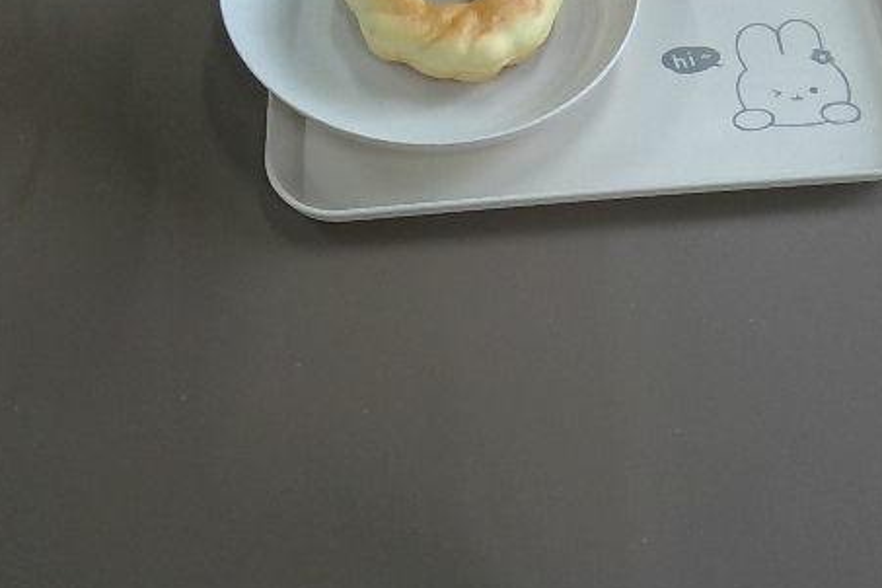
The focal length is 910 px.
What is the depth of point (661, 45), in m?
0.445
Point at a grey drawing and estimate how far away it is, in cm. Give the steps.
Position in the image: (791, 84)
Opposite edges: (739, 77), (840, 70)
Size in pixels = sqrt((840 - 739)**2 + (77 - 70)**2) = 101 px
Actual size ~ 4.9 cm
Depth = focal length * actual size / size in pixels = 910 * 4.9 / 101 = 44.1 cm
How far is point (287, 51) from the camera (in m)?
0.431
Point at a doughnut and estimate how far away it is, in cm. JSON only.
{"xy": [470, 39], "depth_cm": 41.0}
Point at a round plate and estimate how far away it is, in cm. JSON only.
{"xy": [289, 20], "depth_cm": 44.1}
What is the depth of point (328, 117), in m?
0.403
